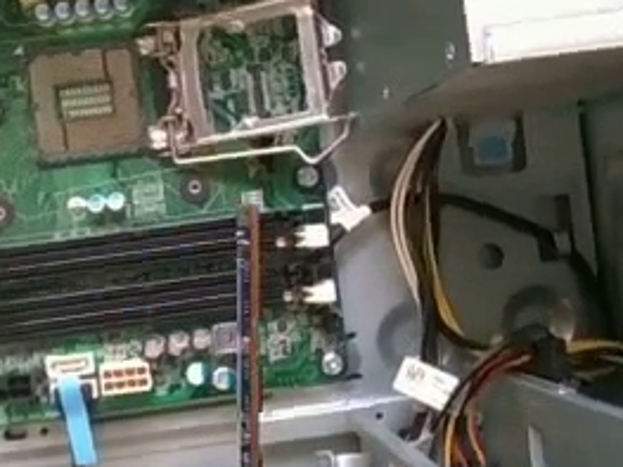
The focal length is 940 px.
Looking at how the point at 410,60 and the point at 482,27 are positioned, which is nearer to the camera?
the point at 482,27

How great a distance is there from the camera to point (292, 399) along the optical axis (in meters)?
0.369

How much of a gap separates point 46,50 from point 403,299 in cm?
16.9

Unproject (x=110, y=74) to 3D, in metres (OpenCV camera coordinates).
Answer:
(-0.076, -0.060, 0.348)

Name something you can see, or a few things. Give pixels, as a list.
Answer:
- ram (245, 380)

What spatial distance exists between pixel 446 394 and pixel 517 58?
0.494 ft

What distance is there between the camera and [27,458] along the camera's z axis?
14.00 inches

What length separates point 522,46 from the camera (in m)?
0.229

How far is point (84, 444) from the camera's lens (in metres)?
0.331

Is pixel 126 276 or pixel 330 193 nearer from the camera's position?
pixel 126 276

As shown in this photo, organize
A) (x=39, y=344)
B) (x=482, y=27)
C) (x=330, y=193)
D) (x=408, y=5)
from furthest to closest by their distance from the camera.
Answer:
(x=330, y=193), (x=39, y=344), (x=408, y=5), (x=482, y=27)

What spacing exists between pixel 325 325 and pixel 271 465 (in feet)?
0.204

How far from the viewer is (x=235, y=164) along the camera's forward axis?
35.7 centimetres

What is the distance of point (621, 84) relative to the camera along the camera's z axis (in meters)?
0.326

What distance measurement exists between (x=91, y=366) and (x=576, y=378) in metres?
0.169

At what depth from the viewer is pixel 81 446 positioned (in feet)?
1.086

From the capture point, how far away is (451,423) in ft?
1.122

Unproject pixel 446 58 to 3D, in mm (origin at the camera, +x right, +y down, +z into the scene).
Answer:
(33, -44, 244)
